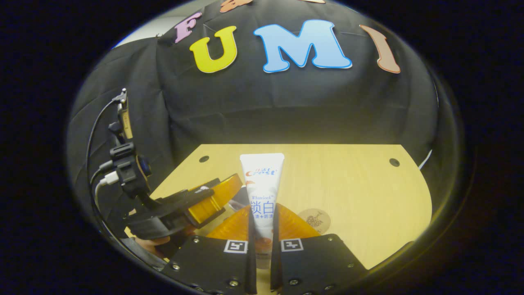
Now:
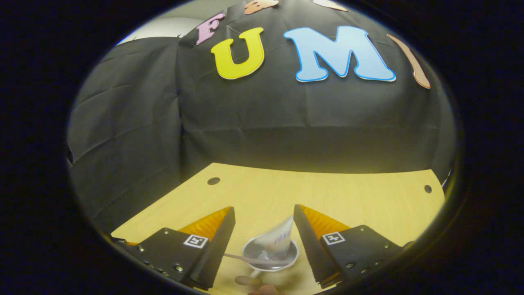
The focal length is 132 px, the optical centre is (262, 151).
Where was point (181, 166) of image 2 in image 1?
[173, 152]
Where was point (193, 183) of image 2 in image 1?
[187, 164]
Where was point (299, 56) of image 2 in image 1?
[265, 51]
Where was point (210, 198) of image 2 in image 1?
[202, 173]
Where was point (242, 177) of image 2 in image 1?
[227, 153]
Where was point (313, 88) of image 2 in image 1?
[277, 77]
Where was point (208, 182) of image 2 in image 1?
[200, 160]
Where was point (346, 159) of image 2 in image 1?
[309, 133]
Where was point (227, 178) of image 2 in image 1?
[214, 155]
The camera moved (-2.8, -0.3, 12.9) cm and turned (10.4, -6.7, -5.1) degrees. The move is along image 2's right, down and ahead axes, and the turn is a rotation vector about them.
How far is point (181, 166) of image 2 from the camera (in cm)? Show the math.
Same point in image 1: (173, 152)
Lens distortion: too large to triangulate
Estimated depth ≈ 89.1 cm
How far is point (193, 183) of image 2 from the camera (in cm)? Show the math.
Same point in image 1: (187, 164)
Lens distortion: too large to triangulate
Estimated depth ≈ 49.4 cm
